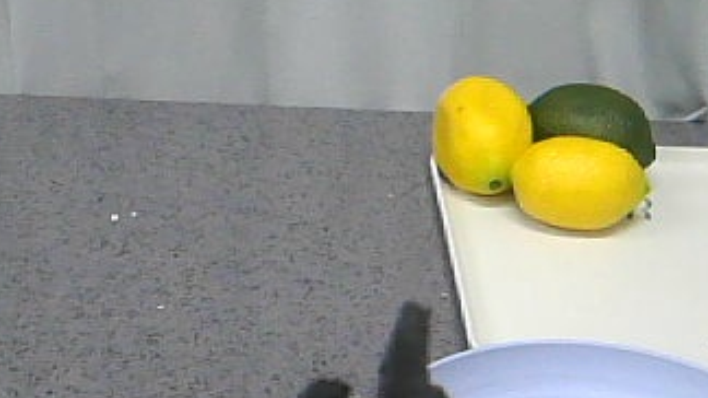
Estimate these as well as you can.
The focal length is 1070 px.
<question>Find the true width of the lemon at (575, 182).</question>
<answer>5 cm</answer>
<question>What's the distance to the lemon at (575, 182) from the camera position?</question>
<answer>64 cm</answer>
<question>Longest visible extent of the lemon at (575, 182)?</question>
<answer>8 cm</answer>
